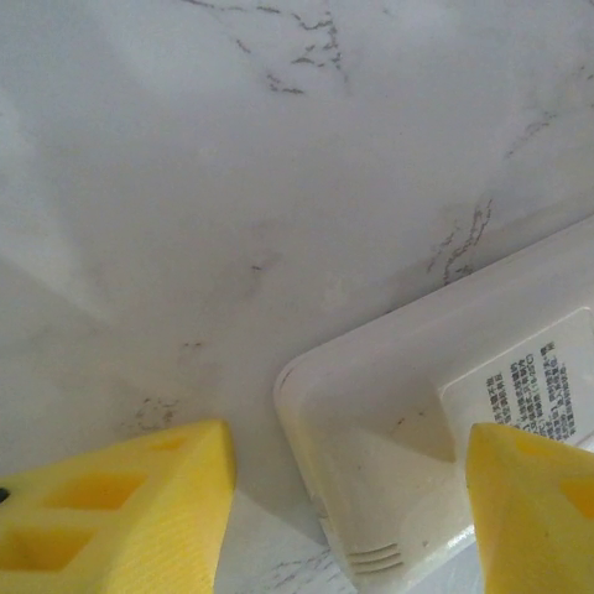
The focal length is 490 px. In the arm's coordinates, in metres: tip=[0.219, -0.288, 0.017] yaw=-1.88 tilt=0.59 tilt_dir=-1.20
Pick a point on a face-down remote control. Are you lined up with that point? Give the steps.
Face-down remote control: pixel (509, 384)
Where the gripper would land: (350, 445)
Error right in the image: about 0.030 m
Error up in the image: about 0.012 m
Image right, in the arm's axes = (cos(yaw), sin(yaw)) = (cos(-1.88), sin(-1.88)) = (-0.304, -0.953)
Image up, in the arm's axes = (-sin(yaw), cos(yaw)) = (0.953, -0.304)
Move = error right * image right + error up * image up = 0.030 * (-0.304, -0.953) + 0.012 * (0.953, -0.304) = (0.002, -0.032) m
Target = tip + move = (0.219, -0.288) + (0.002, -0.032) = (0.221, -0.320) m
Length of the move = sqrt(0.002^2 + (-0.032)^2) = 0.032 m
Lined up (within 0.02 m)? 0.032 >= 0.02, so no
